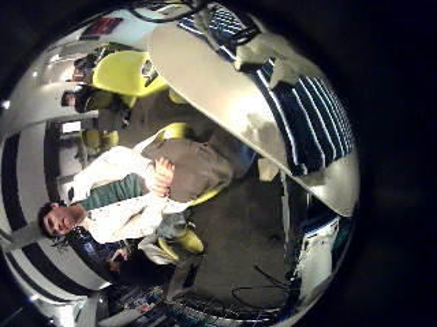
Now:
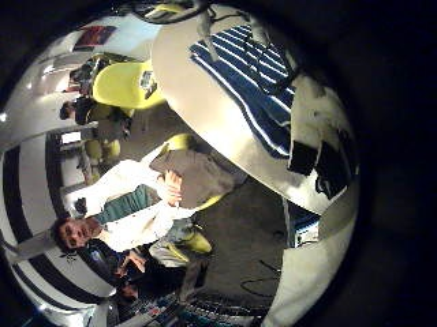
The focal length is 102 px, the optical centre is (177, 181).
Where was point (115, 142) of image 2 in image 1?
[114, 132]
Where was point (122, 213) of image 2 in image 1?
[107, 200]
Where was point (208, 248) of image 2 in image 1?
[200, 248]
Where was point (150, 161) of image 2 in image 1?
[142, 148]
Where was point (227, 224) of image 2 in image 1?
[221, 223]
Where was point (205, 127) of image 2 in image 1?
[198, 92]
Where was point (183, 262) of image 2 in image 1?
[173, 260]
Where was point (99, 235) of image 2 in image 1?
[82, 222]
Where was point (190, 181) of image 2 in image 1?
[183, 170]
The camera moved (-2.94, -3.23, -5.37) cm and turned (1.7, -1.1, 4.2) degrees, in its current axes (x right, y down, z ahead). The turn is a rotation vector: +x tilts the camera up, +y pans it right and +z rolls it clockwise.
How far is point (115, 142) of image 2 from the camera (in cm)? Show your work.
Same point in image 1: (114, 132)
Lens distortion: too large to triangulate
Depth by eye ≈ 217.7 cm
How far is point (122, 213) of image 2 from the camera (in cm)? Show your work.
Same point in image 1: (107, 200)
Lens distortion: too large to triangulate
Depth by eye ≈ 51.6 cm
